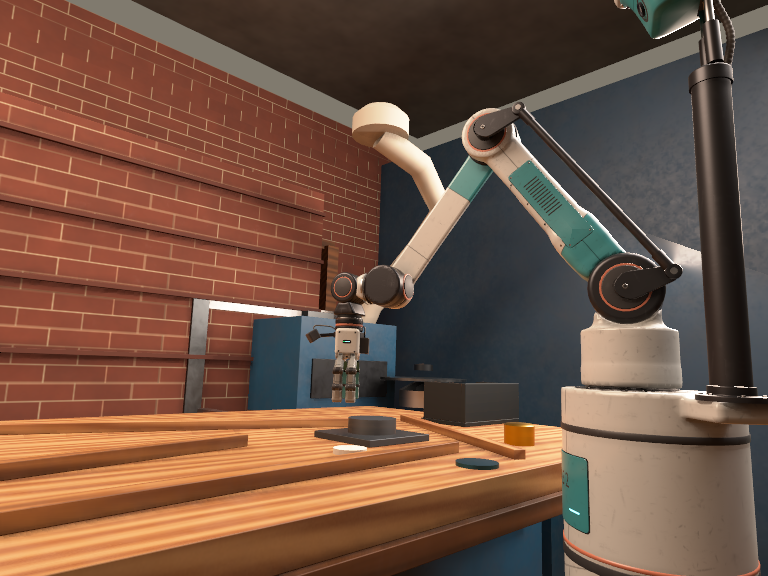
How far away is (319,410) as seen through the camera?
7.297 feet

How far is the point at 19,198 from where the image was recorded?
1981mm

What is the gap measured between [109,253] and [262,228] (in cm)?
76.7

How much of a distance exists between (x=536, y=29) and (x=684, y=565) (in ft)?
10.283

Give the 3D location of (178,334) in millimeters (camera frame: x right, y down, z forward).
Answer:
(-939, 212, 2389)

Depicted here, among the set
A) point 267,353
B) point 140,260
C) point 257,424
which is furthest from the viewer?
point 267,353

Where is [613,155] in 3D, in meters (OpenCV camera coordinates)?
(1.242, -0.717, 2.830)

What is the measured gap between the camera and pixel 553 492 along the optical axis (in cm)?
110.5

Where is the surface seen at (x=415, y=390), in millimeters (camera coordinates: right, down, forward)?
(154, 502, 2561)

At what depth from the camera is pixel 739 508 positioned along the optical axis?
775 millimetres

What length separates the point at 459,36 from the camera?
3.241m

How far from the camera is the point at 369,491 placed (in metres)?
0.820

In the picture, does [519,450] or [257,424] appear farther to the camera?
[257,424]

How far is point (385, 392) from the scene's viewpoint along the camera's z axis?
2688mm

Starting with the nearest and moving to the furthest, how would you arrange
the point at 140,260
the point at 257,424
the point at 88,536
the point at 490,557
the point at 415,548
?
the point at 88,536 → the point at 415,548 → the point at 257,424 → the point at 490,557 → the point at 140,260

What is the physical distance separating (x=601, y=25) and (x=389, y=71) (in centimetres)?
136.8

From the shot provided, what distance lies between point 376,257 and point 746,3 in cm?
271.4

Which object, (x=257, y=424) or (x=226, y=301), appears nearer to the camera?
(x=257, y=424)

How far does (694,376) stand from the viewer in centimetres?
242.1

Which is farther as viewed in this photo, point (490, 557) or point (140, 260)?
point (140, 260)

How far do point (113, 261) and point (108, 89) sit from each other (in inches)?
44.41

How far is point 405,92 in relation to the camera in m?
3.923

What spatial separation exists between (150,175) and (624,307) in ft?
7.029
